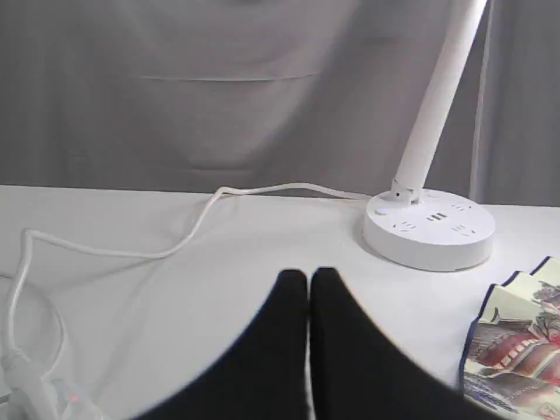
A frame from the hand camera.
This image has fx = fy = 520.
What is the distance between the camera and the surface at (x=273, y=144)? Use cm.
147.5
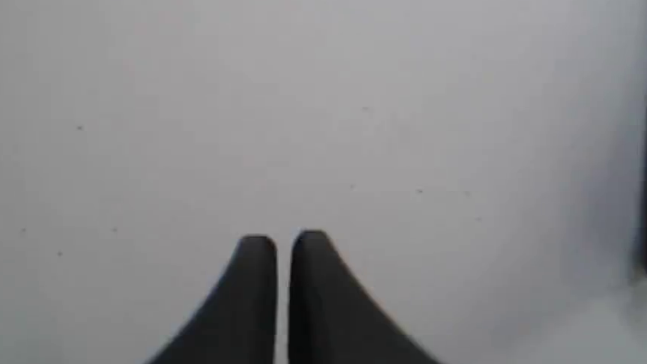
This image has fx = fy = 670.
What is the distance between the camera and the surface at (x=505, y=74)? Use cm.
22.4
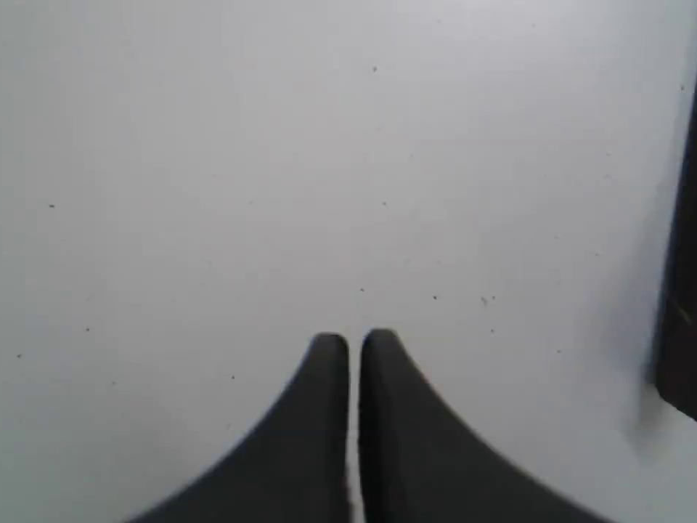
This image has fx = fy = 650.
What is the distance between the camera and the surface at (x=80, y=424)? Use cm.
19.5
